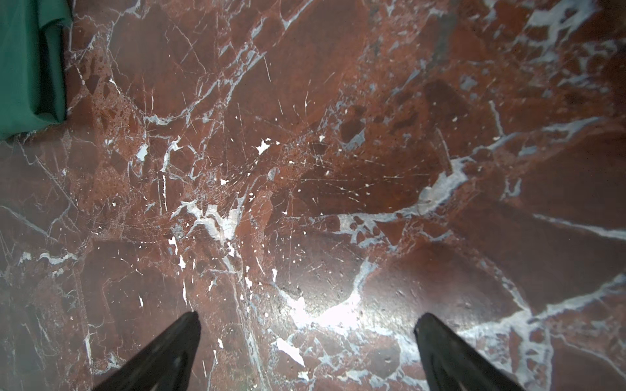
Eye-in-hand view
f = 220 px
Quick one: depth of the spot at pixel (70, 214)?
30.9 centimetres
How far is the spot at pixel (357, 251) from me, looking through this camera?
15.7 centimetres
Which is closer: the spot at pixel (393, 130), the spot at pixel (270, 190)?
the spot at pixel (393, 130)
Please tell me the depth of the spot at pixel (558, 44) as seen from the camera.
11.5 centimetres
